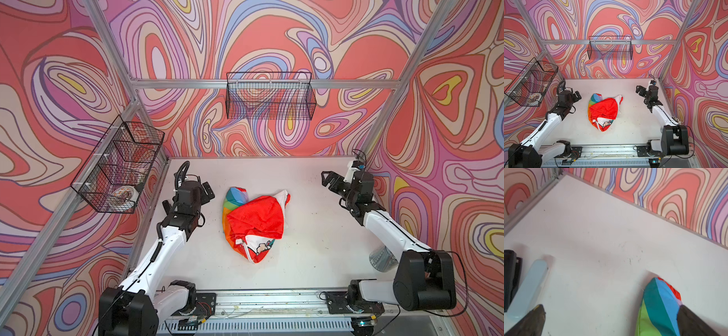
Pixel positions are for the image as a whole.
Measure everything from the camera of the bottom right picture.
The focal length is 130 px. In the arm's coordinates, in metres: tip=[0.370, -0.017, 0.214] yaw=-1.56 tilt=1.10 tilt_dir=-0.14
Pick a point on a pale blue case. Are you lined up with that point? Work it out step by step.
Pale blue case: pixel (529, 288)
Going straight down, the gripper lands at: (578, 327)
Gap right in the image ≈ -0.095 m
Gap up in the image ≈ 0.050 m
Image right, in the arm's axes = (cos(yaw), sin(yaw)) = (cos(-1.56), sin(-1.56)) = (0.011, -1.000)
Image up, in the arm's axes = (-sin(yaw), cos(yaw)) = (1.000, 0.011)
Move = gap right * image right + gap up * image up = -0.095 * (0.011, -1.000) + 0.050 * (1.000, 0.011) = (0.049, 0.096) m
New position = tip + move = (0.370, -0.017) + (0.049, 0.096) = (0.419, 0.079) m
Distance to move = sqrt(0.049^2 + 0.096^2) = 0.108 m
Lined up (within 0.02 m)? 0.108 >= 0.02, so no
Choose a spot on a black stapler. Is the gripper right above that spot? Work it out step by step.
Black stapler: pixel (504, 280)
Going straight down, the gripper lands at: (578, 327)
Gap right in the image ≈ -0.138 m
Gap up in the image ≈ 0.060 m
Image right, in the arm's axes = (cos(yaw), sin(yaw)) = (cos(-1.56), sin(-1.56)) = (0.011, -1.000)
Image up, in the arm's axes = (-sin(yaw), cos(yaw)) = (1.000, 0.011)
Move = gap right * image right + gap up * image up = -0.138 * (0.011, -1.000) + 0.060 * (1.000, 0.011) = (0.058, 0.139) m
New position = tip + move = (0.370, -0.017) + (0.058, 0.139) = (0.428, 0.122) m
Distance to move = sqrt(0.058^2 + 0.139^2) = 0.151 m
Lined up (within 0.02 m)? 0.151 >= 0.02, so no
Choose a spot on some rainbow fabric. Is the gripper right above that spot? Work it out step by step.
Rainbow fabric: pixel (658, 317)
Going straight down, the gripper lands at: (578, 327)
Gap right in the image ≈ 0.146 m
Gap up in the image ≈ 0.014 m
Image right, in the arm's axes = (cos(yaw), sin(yaw)) = (cos(-1.56), sin(-1.56)) = (0.011, -1.000)
Image up, in the arm's axes = (-sin(yaw), cos(yaw)) = (1.000, 0.011)
Move = gap right * image right + gap up * image up = 0.146 * (0.011, -1.000) + 0.014 * (1.000, 0.011) = (0.016, -0.146) m
New position = tip + move = (0.370, -0.017) + (0.016, -0.146) = (0.386, -0.163) m
Distance to move = sqrt(0.016^2 + (-0.146)^2) = 0.147 m
Lined up (within 0.02 m)? 0.147 >= 0.02, so no
